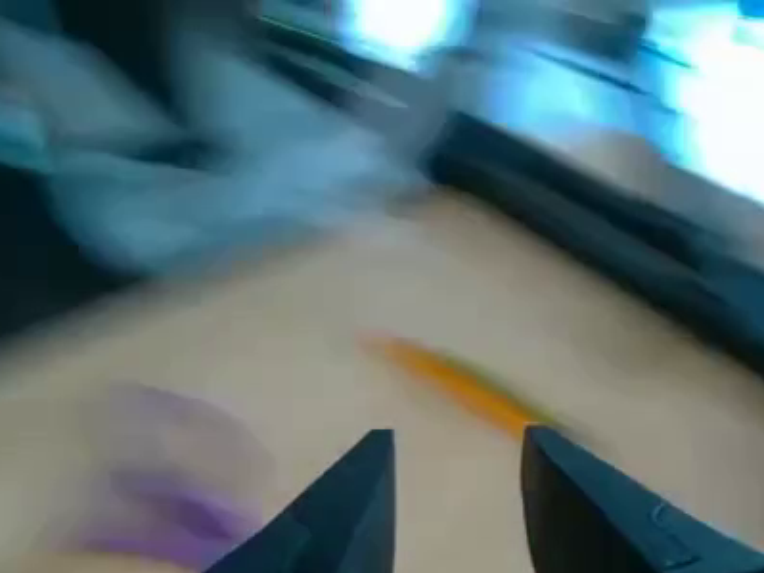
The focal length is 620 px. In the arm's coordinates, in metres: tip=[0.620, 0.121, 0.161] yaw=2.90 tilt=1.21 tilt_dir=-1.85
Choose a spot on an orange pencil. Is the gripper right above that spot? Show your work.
Orange pencil: pixel (466, 389)
Where the gripper would land: below the picture
Offset right in the picture ≈ 0.041 m
Offset up in the picture ≈ 0.156 m
Picture right, in the arm's axes = (cos(yaw), sin(yaw)) = (cos(2.90), sin(2.90)) = (-0.971, 0.239)
Picture up, in the arm's axes = (-sin(yaw), cos(yaw)) = (-0.239, -0.971)
Move = offset right × picture right + offset up × picture up = 0.041 × (-0.971, 0.239) + 0.156 × (-0.239, -0.971) = (-0.077, -0.142) m
New position = tip + move = (0.620, 0.121) + (-0.077, -0.142) = (0.543, -0.021) m
Length of the move = √((-0.077)² + (-0.142)²) = 0.162 m
Lined up (within 0.02 m)? 0.162 ≥ 0.02, so no
